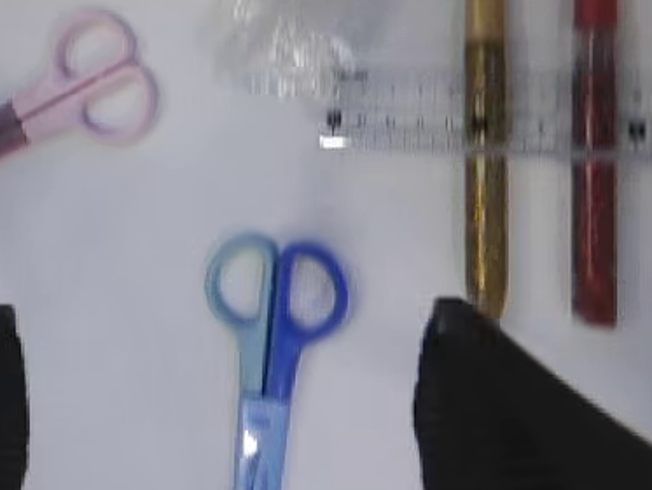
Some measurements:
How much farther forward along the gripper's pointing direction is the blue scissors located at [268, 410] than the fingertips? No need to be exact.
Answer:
approx. 6 in
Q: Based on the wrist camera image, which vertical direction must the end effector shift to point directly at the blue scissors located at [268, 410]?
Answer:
down
